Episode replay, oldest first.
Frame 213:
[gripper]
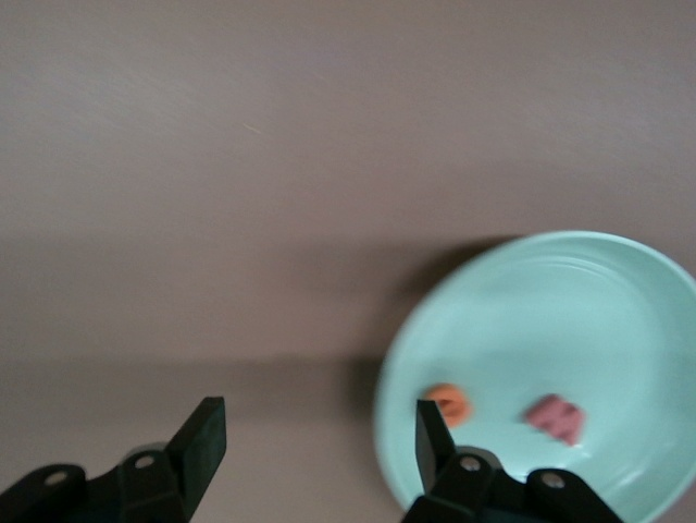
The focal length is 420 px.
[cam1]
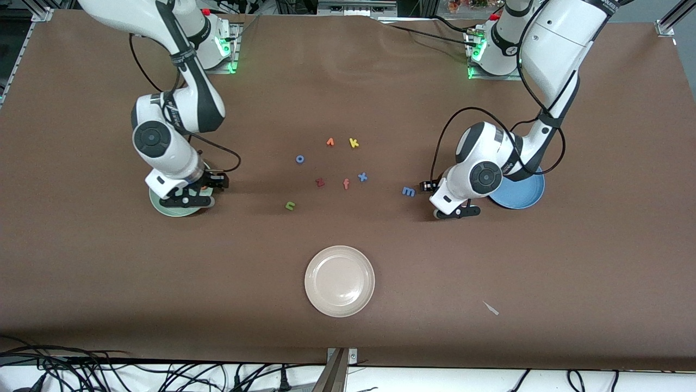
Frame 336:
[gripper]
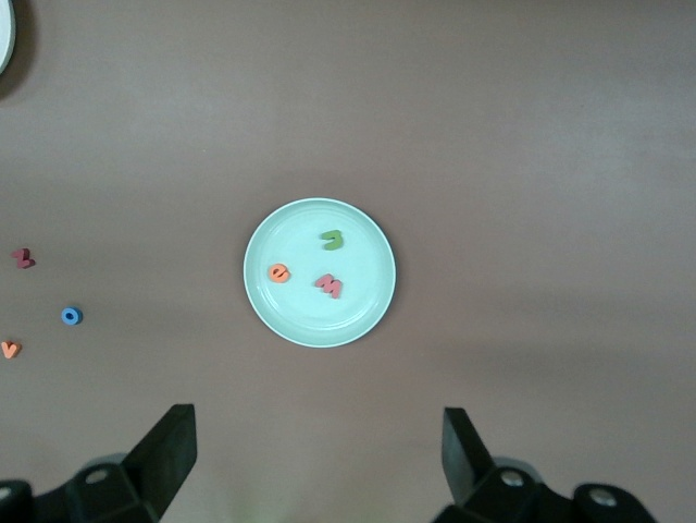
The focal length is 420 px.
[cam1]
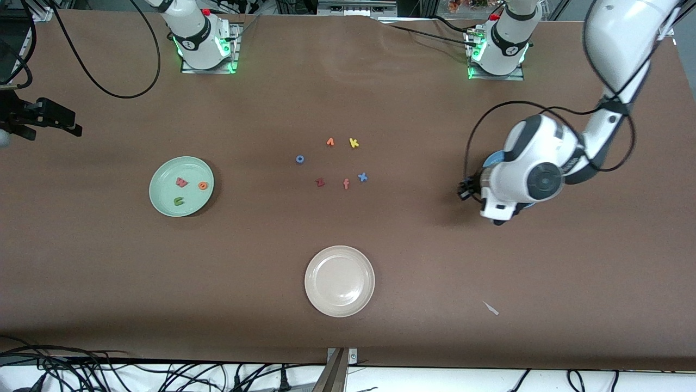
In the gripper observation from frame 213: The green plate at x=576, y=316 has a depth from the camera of 24.3 cm.
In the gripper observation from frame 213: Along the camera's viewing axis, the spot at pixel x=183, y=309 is 23.1 cm out.
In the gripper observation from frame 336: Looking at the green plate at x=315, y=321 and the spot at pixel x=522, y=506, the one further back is the green plate at x=315, y=321.
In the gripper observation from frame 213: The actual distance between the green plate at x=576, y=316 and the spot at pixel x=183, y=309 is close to 22.4 cm.
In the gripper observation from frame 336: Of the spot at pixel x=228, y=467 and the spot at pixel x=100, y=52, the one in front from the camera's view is the spot at pixel x=100, y=52.
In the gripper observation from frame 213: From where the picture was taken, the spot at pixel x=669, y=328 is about 24.2 cm away.
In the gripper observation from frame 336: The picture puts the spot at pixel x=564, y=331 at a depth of 56.7 cm.
